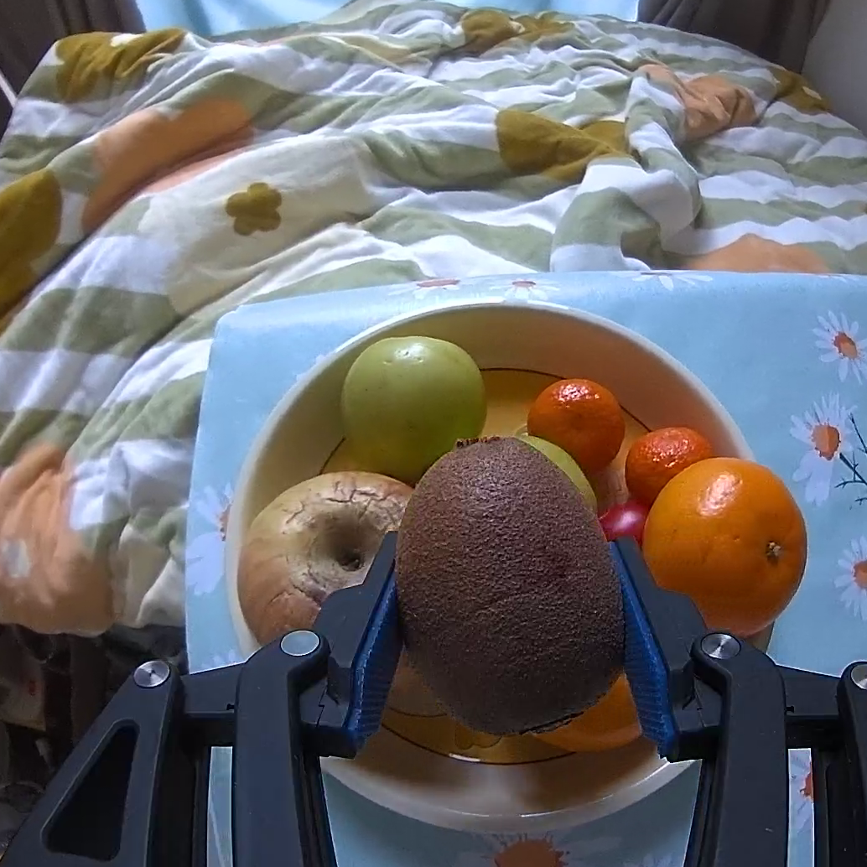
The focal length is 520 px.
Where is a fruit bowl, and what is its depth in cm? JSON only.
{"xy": [443, 774], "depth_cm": 14.4}
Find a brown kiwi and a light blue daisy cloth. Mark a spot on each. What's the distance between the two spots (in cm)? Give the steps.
Brown kiwi: pixel (504, 566), depth ≈ 9.2 cm
Light blue daisy cloth: pixel (825, 369), depth ≈ 26.0 cm
Gap across the image ≈ 19.2 cm
Depth gap = 26.0 − 9.2 = 16.8 cm
Straight-line distance = √(gap across the image² + depth gap²) = √(19.2² + 16.8²) = 25.5 cm
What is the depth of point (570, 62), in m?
0.748
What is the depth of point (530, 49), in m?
0.776
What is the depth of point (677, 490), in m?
0.152
